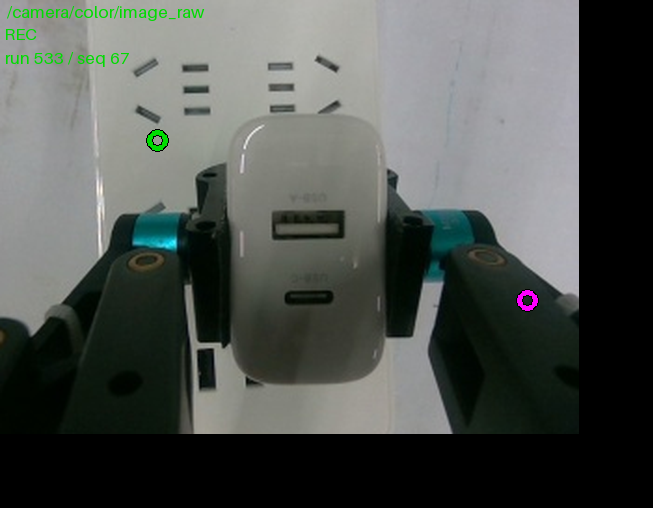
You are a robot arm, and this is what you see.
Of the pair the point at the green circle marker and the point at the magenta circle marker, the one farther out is the point at the green circle marker.
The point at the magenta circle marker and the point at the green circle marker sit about 10 cm from each other.
